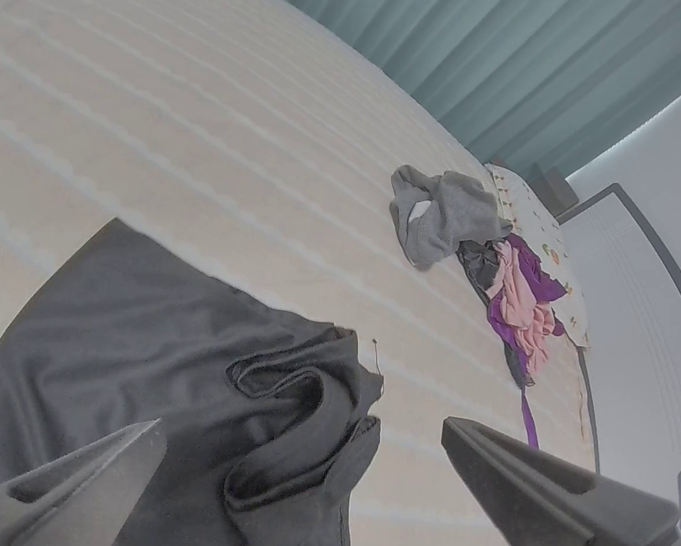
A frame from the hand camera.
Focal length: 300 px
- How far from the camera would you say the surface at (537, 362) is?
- 55.0 centimetres
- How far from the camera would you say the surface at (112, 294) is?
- 17.2 centimetres
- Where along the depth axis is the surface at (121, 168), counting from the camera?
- 23.4 centimetres
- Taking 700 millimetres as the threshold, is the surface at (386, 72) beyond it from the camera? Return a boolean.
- true
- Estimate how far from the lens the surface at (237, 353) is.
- 21.4 centimetres
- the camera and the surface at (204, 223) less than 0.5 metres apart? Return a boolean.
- true
